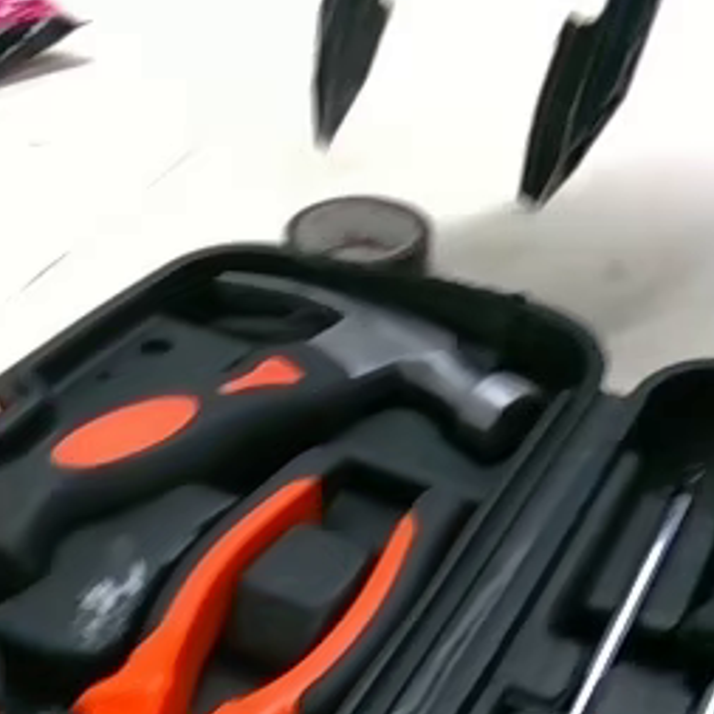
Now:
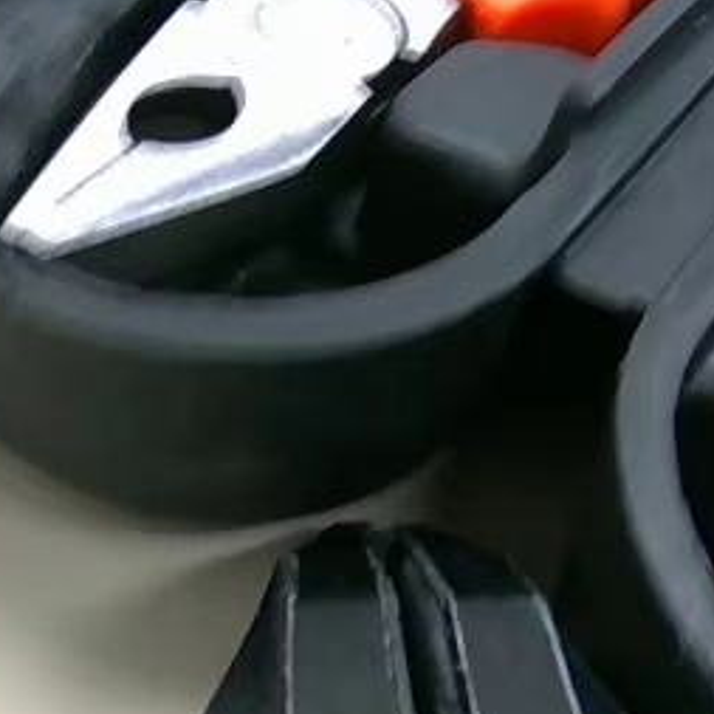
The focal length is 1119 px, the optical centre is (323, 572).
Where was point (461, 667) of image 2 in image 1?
out of view
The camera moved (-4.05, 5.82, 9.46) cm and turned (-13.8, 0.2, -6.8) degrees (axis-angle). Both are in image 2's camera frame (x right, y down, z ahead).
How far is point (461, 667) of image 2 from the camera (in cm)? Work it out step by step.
In image 1: out of view, so can't triangulate
Estimated depth ≈ 6.9 cm
